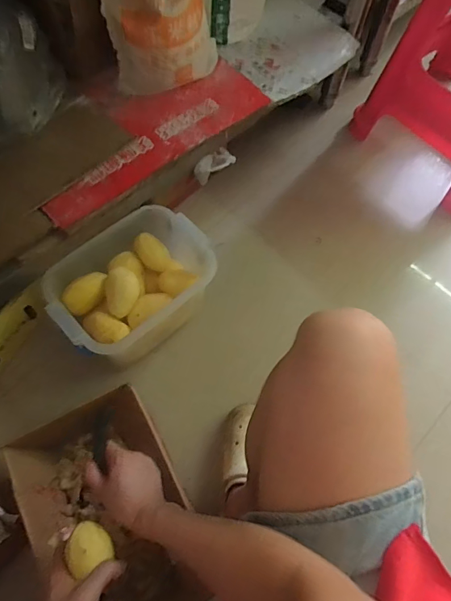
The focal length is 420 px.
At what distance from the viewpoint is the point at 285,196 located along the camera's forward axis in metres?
1.037

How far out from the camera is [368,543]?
37.2cm

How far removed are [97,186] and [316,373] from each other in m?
0.501

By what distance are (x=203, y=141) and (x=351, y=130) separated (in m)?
0.532

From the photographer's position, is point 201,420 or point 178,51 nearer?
point 178,51

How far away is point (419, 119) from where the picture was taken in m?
0.969

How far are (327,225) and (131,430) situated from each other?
2.065ft

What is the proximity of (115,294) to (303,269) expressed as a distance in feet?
1.353

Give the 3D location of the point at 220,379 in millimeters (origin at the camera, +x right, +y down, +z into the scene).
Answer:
(-11, 175, 920)

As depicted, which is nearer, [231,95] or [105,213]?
[105,213]

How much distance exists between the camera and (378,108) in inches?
40.04

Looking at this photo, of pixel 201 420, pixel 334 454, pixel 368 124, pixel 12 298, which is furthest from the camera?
pixel 368 124

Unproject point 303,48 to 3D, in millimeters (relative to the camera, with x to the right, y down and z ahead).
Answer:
(167, -542, 923)

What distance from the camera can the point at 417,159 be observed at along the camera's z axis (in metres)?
1.094

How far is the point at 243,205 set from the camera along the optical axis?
98.2 cm

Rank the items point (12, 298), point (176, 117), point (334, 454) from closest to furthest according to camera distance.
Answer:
point (334, 454) < point (12, 298) < point (176, 117)

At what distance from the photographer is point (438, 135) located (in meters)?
0.960

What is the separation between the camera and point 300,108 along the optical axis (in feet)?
3.815

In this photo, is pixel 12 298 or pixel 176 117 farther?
pixel 176 117

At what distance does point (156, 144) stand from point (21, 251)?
0.980ft

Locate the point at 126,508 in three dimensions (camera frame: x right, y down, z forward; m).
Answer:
(-0.110, 0.232, 0.463)

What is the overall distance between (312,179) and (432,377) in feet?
1.817

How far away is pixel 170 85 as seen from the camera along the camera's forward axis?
776 millimetres
